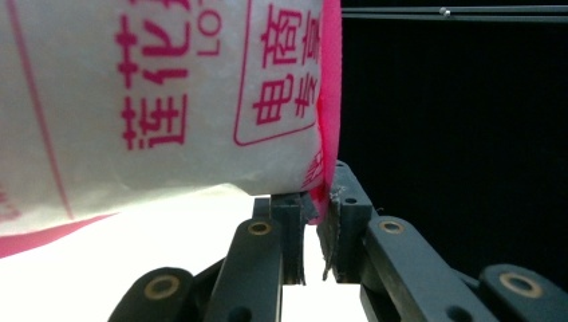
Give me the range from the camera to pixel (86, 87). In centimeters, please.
5.2 centimeters
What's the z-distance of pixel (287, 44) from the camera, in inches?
2.5 inches
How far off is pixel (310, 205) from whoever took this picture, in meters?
0.085 meters
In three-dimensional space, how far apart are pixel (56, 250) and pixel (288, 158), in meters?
0.229 meters
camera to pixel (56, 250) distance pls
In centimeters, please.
21.5 centimeters
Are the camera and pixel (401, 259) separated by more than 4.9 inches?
no
